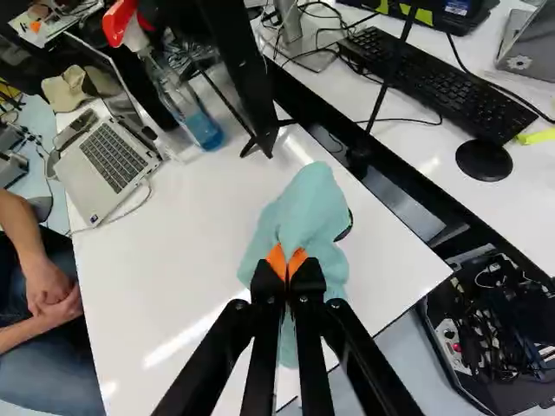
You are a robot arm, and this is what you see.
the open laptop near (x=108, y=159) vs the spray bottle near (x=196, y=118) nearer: The spray bottle
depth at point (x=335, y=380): 35.9 in
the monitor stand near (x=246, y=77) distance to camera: 11.2 in
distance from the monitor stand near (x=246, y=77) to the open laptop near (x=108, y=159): 19.2 in
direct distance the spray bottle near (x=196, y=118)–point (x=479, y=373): 47.5 in
